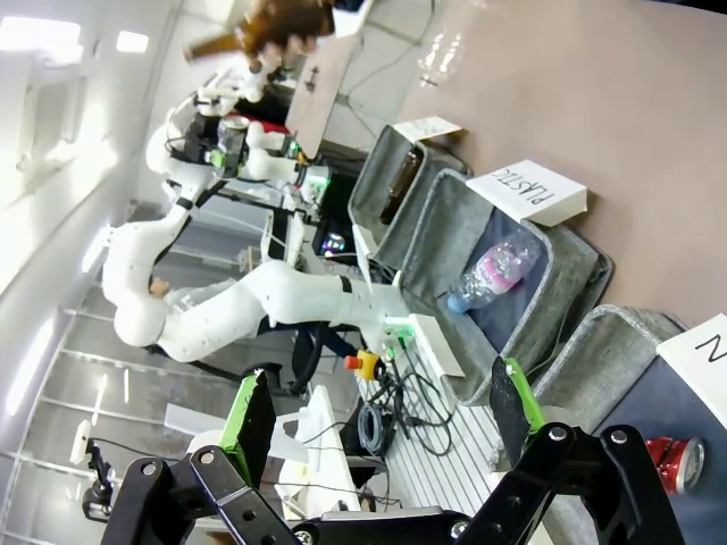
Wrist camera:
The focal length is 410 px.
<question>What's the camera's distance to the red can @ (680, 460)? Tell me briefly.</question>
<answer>24.2cm or so.</answer>
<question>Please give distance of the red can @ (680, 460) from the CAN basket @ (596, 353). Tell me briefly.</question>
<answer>13.6cm</answer>
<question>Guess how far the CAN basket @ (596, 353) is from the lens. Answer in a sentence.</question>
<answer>I'd say 34.8cm.</answer>
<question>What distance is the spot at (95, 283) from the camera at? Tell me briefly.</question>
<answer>Somewhere near 366.9cm.</answer>
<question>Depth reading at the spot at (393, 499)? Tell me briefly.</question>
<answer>About 94.7cm from the camera.</answer>
